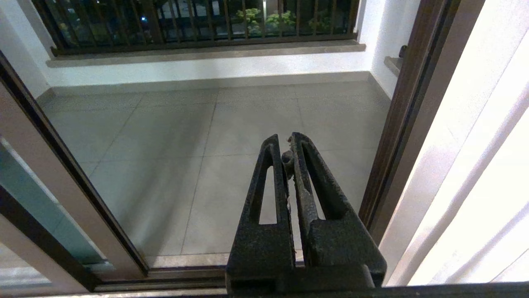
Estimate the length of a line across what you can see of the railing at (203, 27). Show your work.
Physical size ≈ 258.0 cm
Edge pixels: (46, 27), (353, 27)
Size in the image = 353 − 46 = 307 px
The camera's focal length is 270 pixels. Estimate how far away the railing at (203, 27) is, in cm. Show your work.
Depth = focal length × physical size ÷ size in the image = 270 × 258.0 ÷ 307 = 226.9 cm
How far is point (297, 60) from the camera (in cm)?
216.7
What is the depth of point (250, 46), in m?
2.265
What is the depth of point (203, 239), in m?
1.171
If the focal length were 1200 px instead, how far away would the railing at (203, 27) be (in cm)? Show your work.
Depth = focal length × physical size ÷ size in the image = 1200 × 258.0 ÷ 307 = 1008.5 cm
